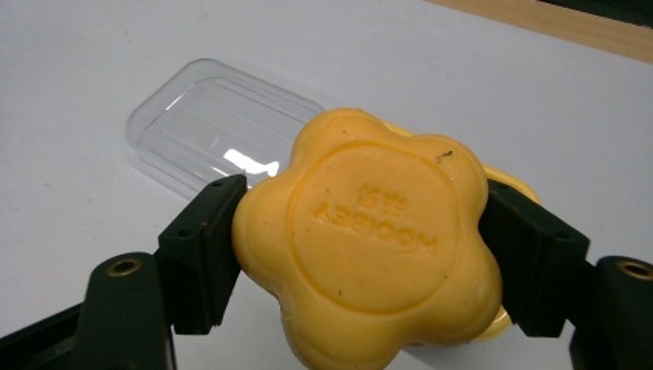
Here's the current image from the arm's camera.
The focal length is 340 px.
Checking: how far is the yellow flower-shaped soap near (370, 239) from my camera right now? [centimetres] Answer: ~6 centimetres
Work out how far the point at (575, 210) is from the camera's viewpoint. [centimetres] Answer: ~22 centimetres
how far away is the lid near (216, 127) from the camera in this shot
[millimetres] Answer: ~253 millimetres
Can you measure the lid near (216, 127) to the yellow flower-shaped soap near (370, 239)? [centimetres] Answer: ~22 centimetres
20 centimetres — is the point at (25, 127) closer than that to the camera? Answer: No
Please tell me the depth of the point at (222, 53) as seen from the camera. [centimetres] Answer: ~29 centimetres
